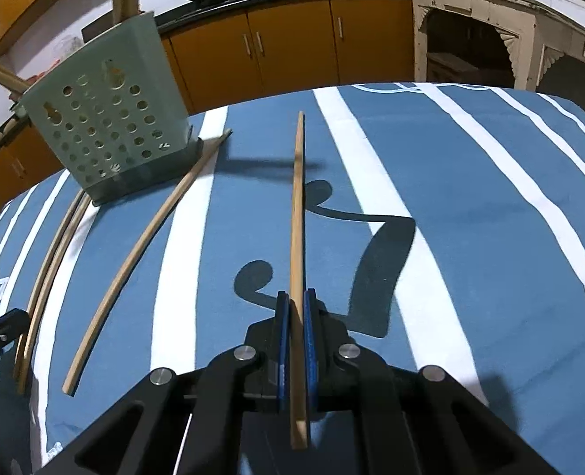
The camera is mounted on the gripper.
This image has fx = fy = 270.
Operator: Give me the depth of point <510, 168>. Report lengths in centimeters.
Robot: 17.1
Operator: Compute the norm of the vector from point <205, 119> to point <389, 349>. Report lengths in centimeters.
Robot: 30.3
Operator: From this vantage point, how far off is point <193, 69>, in centimeters?
Robot: 109.1
